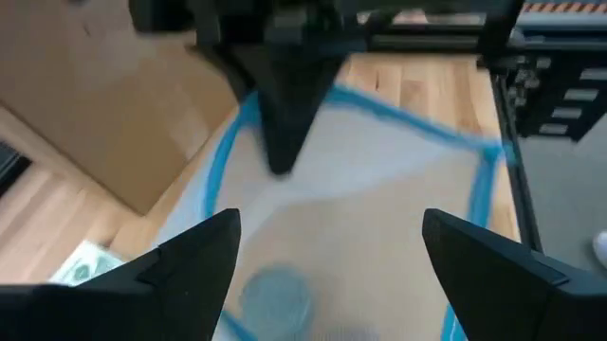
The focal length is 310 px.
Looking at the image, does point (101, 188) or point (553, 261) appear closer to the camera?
point (553, 261)

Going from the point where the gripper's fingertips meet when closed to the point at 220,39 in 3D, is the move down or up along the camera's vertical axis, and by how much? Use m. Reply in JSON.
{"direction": "up", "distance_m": 0.078}

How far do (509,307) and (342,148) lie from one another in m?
0.386

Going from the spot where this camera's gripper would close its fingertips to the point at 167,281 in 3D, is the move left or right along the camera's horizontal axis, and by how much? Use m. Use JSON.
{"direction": "left", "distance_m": 0.038}

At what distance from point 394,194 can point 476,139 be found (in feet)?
0.496

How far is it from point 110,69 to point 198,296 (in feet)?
1.063

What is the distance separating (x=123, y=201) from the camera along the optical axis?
1.241ft

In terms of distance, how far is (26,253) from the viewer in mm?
405

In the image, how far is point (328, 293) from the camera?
0.333 m

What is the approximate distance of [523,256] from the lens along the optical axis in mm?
70

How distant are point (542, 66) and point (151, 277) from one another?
66.7 centimetres

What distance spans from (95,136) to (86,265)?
16.1 cm

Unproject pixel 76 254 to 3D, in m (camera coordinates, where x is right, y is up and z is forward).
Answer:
(-0.299, -0.106, 0.395)

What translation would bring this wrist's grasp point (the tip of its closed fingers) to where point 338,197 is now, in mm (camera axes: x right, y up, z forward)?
(32, -13, 291)

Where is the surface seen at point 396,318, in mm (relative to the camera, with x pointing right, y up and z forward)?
(92, -148, 310)

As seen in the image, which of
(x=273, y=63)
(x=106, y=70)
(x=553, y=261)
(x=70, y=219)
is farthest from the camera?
(x=70, y=219)

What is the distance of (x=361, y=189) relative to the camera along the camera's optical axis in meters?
0.404

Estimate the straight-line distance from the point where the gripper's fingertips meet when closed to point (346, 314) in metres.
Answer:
0.247

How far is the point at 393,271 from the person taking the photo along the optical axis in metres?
0.338

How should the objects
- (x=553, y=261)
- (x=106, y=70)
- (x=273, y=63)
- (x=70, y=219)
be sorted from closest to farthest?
(x=553, y=261), (x=273, y=63), (x=106, y=70), (x=70, y=219)

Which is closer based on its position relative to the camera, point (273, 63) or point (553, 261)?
point (553, 261)

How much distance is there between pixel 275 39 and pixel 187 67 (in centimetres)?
32.3

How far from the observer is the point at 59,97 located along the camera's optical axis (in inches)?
11.05

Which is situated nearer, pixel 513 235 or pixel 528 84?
pixel 513 235

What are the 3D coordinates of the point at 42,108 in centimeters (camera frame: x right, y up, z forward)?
(-23.6, 5.8, 27.1)

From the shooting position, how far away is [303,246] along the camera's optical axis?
0.368 metres

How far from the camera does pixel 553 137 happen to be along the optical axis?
0.613 meters
